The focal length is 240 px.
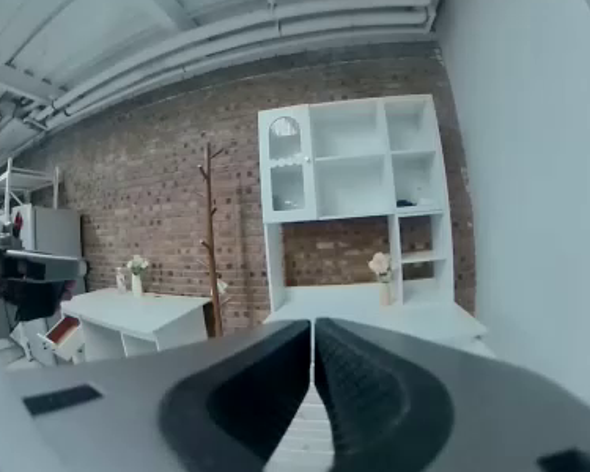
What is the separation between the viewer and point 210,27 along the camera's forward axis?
45.61 inches

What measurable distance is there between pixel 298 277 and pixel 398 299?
2.196 feet

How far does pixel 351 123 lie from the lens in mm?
1375

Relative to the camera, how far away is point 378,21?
1098 millimetres

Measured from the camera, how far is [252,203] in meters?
1.63

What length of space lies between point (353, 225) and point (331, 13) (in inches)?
55.94

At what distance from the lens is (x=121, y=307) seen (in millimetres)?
1506

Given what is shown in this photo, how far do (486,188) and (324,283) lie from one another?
117.6cm

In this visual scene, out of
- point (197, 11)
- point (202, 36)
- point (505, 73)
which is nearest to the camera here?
point (505, 73)

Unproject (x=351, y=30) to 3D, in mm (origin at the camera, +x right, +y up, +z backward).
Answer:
(367, 1374, -1227)

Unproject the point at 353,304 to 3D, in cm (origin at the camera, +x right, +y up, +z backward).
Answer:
(32.5, -39.2, -131.6)

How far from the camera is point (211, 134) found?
1672mm

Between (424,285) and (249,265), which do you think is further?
(249,265)

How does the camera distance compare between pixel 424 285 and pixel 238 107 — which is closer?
pixel 424 285

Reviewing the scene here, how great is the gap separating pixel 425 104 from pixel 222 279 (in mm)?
1758

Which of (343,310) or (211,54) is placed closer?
(343,310)

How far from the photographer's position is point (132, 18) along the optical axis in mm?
1218

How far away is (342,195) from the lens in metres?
1.42

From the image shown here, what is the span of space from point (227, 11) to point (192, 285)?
218.8cm

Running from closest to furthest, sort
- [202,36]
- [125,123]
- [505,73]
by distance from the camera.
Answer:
[505,73] < [202,36] < [125,123]

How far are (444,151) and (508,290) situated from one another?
94.6cm

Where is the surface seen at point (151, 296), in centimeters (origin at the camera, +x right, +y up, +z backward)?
(-114.5, -50.4, -177.3)

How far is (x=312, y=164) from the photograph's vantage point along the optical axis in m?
1.20
